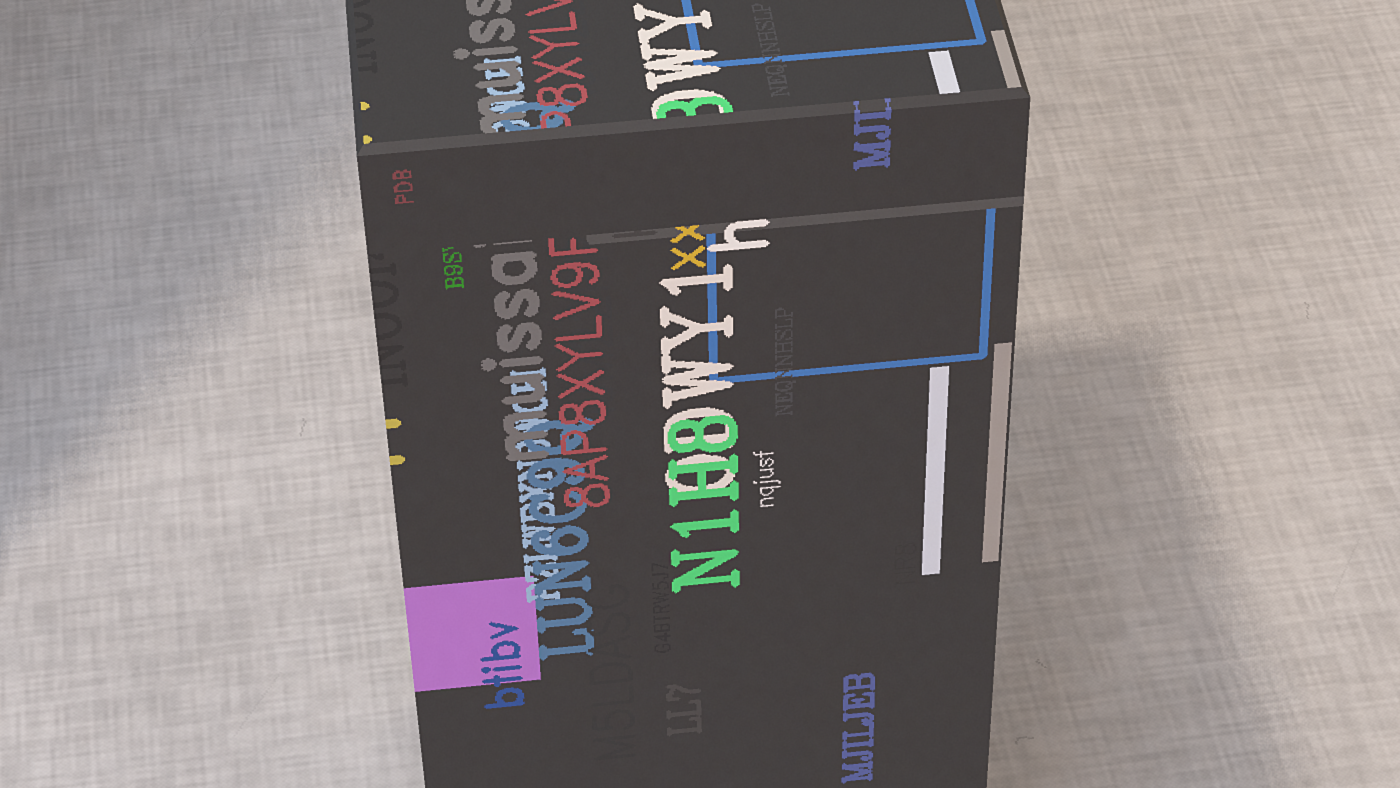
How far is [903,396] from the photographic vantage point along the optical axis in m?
0.361

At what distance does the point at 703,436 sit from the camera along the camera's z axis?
0.361 meters

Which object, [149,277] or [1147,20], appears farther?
[1147,20]

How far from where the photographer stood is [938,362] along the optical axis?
0.358 m

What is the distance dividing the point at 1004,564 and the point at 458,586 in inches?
7.25

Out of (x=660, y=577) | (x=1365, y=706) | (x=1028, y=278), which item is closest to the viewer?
(x=660, y=577)

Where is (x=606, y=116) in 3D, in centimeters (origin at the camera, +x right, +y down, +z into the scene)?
(-0.9, -2.7, 33.3)

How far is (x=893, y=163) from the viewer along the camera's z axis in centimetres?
33.9

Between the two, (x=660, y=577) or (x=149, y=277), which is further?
(x=149, y=277)

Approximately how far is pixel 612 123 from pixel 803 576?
0.068m

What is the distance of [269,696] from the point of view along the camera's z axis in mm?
523

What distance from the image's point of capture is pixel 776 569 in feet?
1.235

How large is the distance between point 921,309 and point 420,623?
67 millimetres

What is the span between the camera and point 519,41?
34.2 cm

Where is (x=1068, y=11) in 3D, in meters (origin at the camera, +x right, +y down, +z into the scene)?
(0.069, -0.072, 0.646)

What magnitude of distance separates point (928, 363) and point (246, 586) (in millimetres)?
208

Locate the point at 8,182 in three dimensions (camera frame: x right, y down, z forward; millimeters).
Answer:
(-124, -38, 614)

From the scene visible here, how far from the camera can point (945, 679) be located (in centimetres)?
39.2

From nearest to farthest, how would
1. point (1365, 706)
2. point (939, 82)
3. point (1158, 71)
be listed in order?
point (939, 82) < point (1365, 706) < point (1158, 71)

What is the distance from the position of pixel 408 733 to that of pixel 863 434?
171mm

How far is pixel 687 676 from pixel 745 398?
1.68 inches

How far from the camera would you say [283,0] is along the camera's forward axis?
652 millimetres
